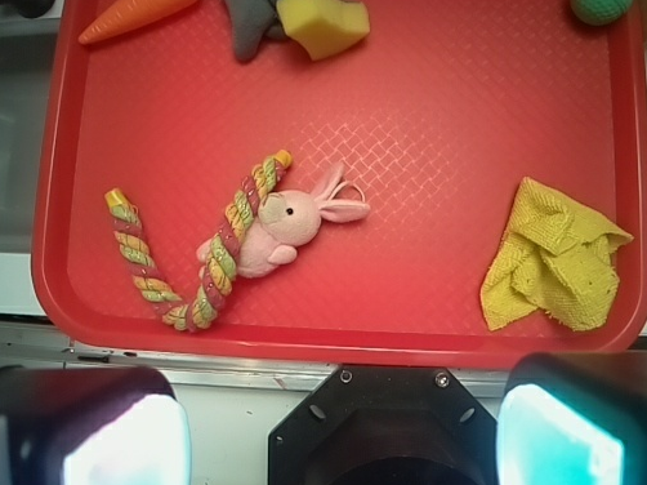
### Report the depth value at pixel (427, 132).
30.1 centimeters

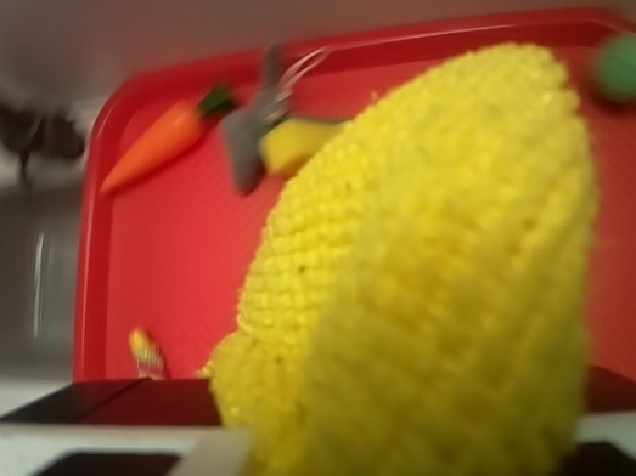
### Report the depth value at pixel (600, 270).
23.9 centimeters

